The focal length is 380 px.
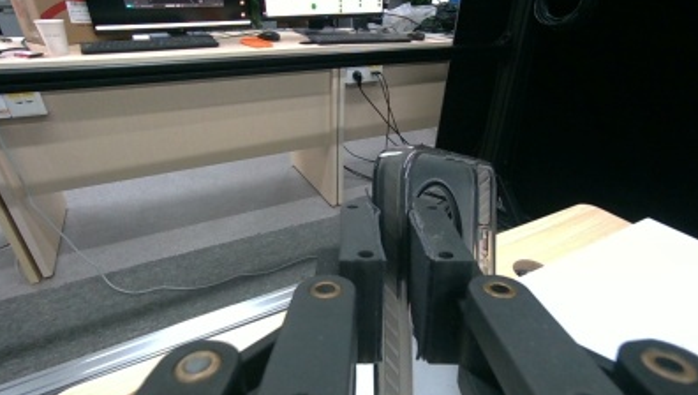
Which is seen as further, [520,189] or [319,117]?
[319,117]

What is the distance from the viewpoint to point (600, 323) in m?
0.403

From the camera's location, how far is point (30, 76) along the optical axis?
0.828 meters

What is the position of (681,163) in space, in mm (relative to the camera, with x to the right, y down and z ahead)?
(882, -91, 988)

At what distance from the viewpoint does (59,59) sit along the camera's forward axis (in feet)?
3.849

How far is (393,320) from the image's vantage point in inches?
3.88

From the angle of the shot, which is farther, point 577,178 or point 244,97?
point 244,97

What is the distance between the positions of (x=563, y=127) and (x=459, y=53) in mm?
431

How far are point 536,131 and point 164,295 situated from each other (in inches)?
57.77

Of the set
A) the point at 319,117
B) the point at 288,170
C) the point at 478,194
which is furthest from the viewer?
the point at 288,170

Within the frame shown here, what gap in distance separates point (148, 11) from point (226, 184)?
903mm

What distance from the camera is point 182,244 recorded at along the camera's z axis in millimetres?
1651

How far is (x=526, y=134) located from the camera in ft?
4.612

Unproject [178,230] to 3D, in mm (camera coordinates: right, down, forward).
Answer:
(-767, 148, 1738)

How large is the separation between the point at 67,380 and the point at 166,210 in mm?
931

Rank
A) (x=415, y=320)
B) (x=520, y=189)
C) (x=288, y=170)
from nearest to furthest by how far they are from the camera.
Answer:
(x=415, y=320), (x=520, y=189), (x=288, y=170)

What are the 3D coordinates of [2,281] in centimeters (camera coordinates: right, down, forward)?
(-128.4, 31.1, 143.3)

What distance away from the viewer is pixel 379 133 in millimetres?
1816

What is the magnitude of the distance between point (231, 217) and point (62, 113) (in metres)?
0.786

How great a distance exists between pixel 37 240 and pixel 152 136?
0.573 m

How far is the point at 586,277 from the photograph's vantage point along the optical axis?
0.469 m

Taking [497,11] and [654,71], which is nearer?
[654,71]

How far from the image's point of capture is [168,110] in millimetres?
1393
